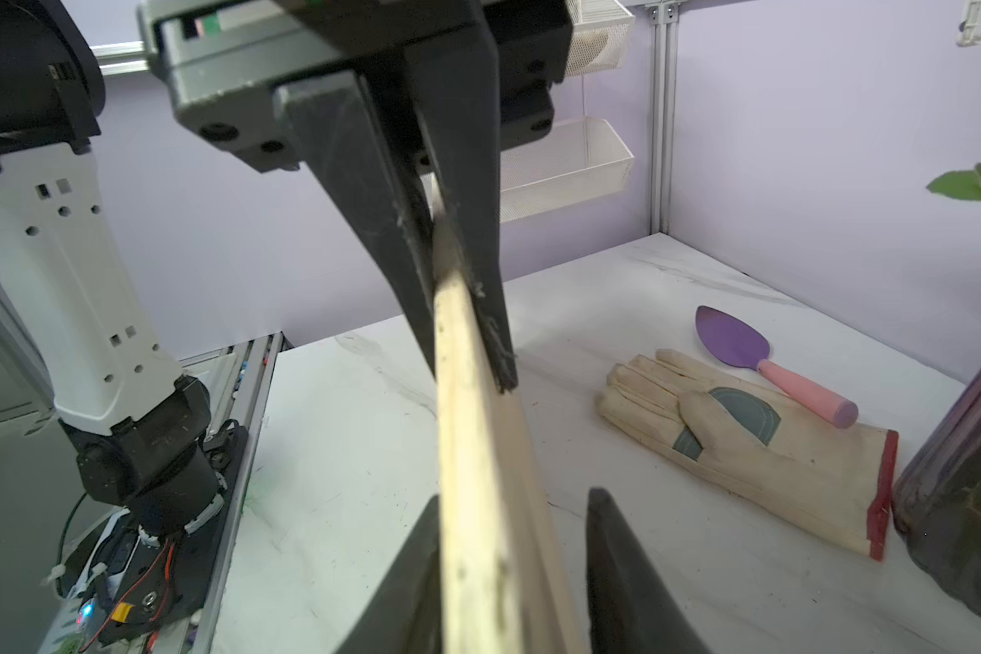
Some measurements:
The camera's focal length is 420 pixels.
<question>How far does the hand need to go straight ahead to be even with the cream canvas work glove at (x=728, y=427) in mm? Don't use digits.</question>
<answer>Two hundred thirty-five millimetres.</answer>
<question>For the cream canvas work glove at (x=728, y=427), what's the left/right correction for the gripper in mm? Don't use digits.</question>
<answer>Two hundred millimetres right.</answer>
